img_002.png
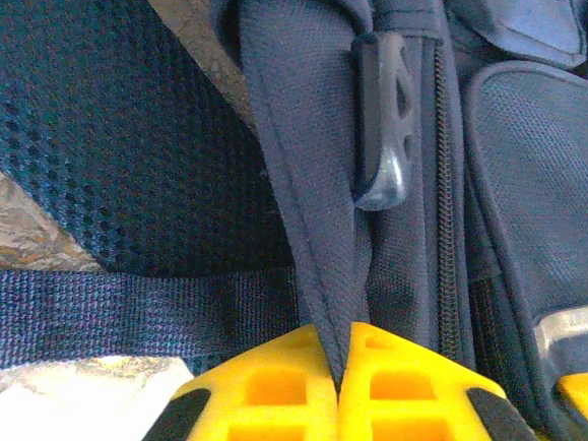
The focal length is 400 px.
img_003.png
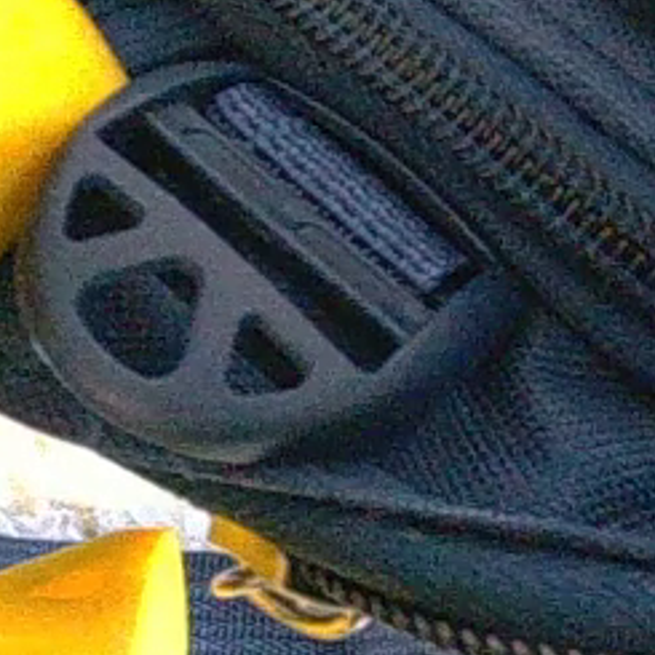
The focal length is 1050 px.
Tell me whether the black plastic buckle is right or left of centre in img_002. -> right
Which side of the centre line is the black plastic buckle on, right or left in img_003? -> left
